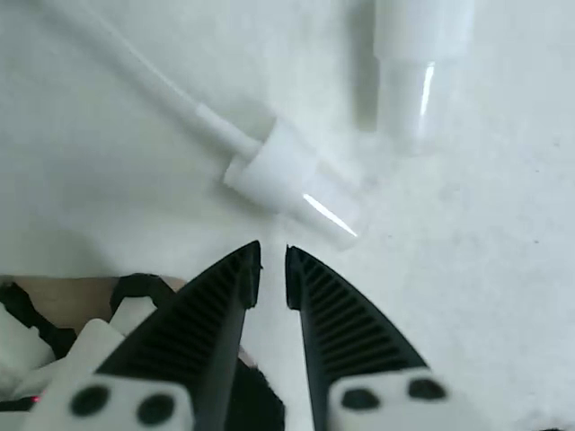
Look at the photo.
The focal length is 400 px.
Please report the distance between the lens and the spot at pixel (35, 34).
A: 13.3 cm
B: 8.0 cm
C: 22.2 cm
A
What's the distance from my viewpoint to the spot at pixel (529, 211)?
A: 33.0 cm
B: 16.3 cm
B
Let me know the depth of the spot at pixel (197, 169).
A: 15.4 cm
B: 10.4 cm
A
What is the depth value of the spot at pixel (318, 89)?
A: 14.1 cm
B: 8.7 cm
C: 22.7 cm
D: 5.4 cm
A
how far the spot at pixel (197, 169) from the spot at pixel (77, 317)
A: 4.7 cm
B: 20.4 cm
C: 9.8 cm
C
